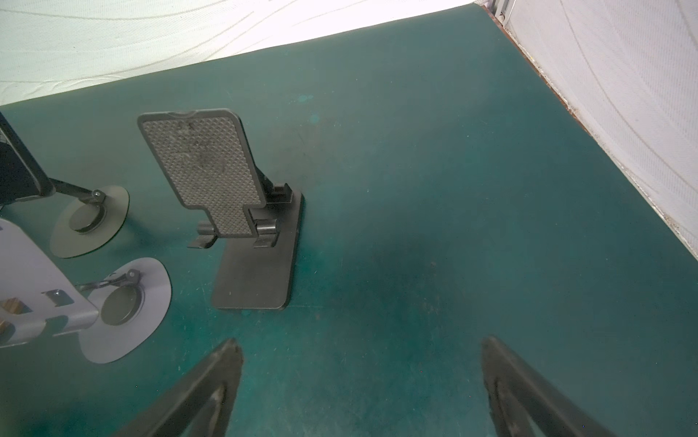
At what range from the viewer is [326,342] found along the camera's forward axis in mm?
204

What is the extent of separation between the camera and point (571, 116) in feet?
0.944

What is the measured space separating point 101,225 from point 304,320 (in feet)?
0.846

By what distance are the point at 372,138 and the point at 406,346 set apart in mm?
211

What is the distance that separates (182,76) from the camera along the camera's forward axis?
388 millimetres

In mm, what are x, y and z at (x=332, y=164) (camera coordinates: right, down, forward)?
(-30, -51, 286)

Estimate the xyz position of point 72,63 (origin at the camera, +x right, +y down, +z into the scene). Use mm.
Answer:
(-461, -223, 394)

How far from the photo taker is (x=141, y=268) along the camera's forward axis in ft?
0.808

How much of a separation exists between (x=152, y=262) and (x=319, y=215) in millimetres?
175

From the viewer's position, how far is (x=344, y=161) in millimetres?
287

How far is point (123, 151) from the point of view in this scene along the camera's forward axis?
1.066 feet

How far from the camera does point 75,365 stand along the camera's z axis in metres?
0.212

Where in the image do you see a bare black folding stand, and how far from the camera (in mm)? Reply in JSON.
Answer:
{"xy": [211, 170], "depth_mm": 173}

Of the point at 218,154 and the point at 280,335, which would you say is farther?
the point at 280,335

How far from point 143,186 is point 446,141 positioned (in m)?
0.366

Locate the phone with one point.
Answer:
(17, 166)

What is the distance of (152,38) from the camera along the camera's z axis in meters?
0.385

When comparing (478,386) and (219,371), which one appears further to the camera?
(478,386)

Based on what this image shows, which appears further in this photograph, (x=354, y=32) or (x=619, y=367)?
(x=354, y=32)
